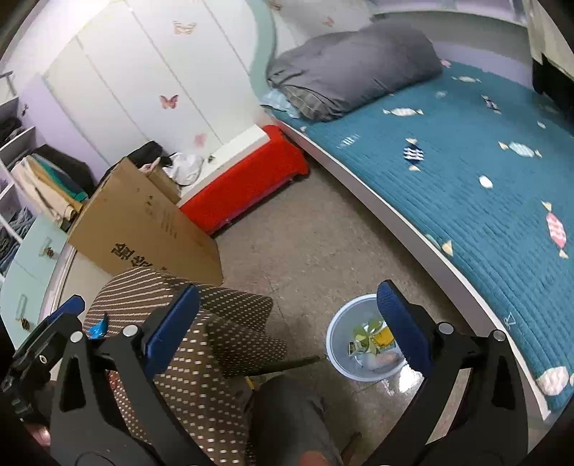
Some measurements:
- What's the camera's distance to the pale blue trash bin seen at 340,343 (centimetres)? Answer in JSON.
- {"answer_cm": 59.8}
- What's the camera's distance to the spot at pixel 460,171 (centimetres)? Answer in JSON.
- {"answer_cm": 45.6}
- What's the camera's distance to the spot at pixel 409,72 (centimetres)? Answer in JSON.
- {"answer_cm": 76.1}
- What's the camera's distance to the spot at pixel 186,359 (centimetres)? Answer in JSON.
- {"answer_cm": 18.0}
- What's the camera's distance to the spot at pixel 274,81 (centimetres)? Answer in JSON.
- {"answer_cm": 108.5}
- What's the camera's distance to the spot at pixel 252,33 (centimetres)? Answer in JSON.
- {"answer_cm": 100.2}
